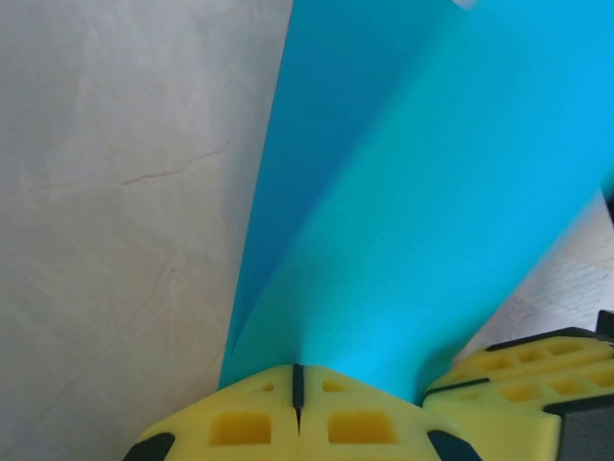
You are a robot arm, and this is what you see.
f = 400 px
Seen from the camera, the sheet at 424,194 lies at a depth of 10.0 cm.
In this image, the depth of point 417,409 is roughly 6.9 cm.
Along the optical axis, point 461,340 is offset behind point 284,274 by 6.2 cm.
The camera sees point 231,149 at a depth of 6.7 cm.
